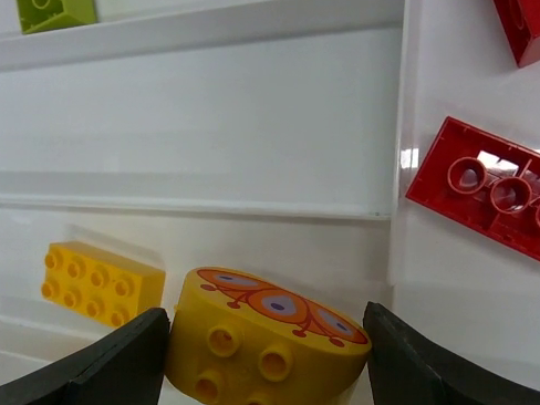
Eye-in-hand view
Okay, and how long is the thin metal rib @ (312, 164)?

not in frame

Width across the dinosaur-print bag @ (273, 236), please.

not in frame

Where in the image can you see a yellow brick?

(101, 282)

